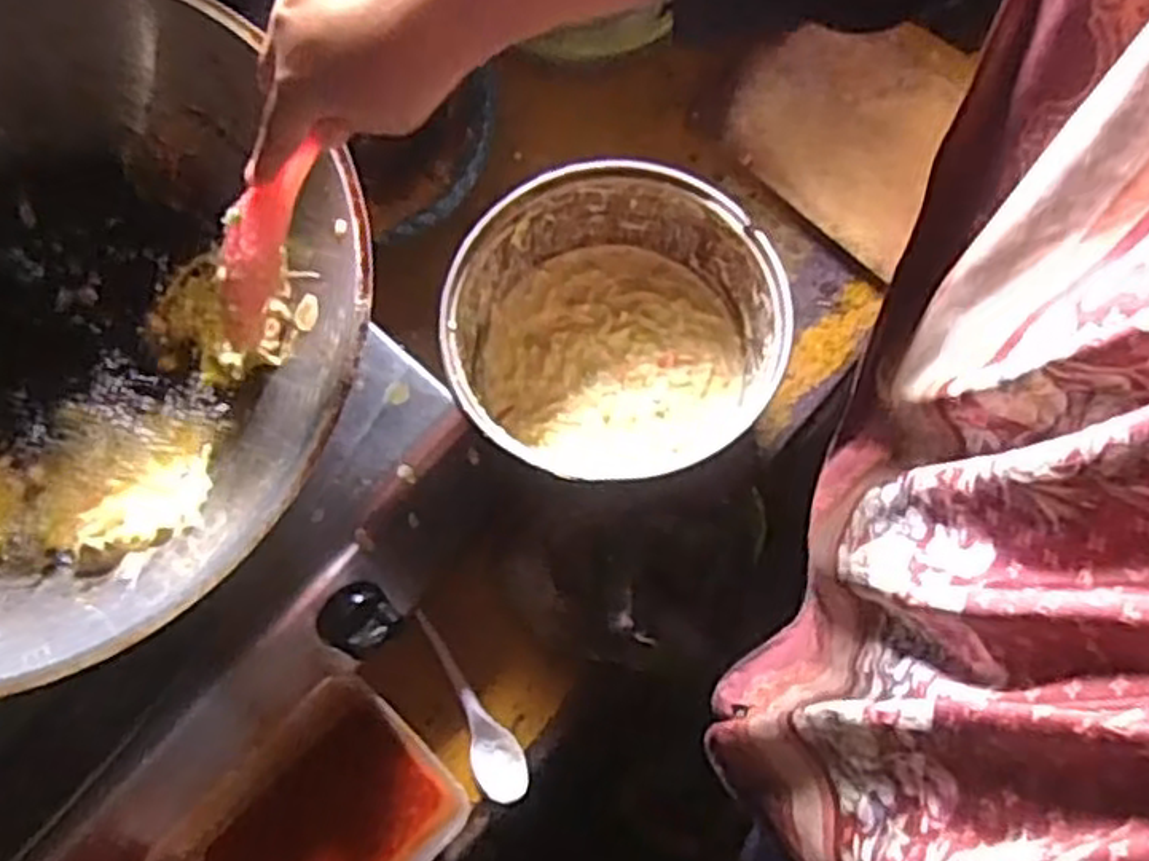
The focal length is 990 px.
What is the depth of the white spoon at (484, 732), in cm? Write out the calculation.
Edges: (419, 608), (492, 805)
True size across the line of sight ~ 14.0 cm
Apparent size = sqrt((492 - 419)**2 + (805 - 608)**2) = 210 px
Depth = focal length * true size / apparent size = 990 * 14.0 / 210 = 66.0 cm
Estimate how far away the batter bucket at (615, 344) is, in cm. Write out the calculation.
Edges: (438, 324), (792, 324)
True size across the line of sight ~ 23.3 cm
Apparent size = 792 - 438 = 354 px
Depth = focal length * true size / apparent size = 990 * 23.3 / 354 = 65.2 cm
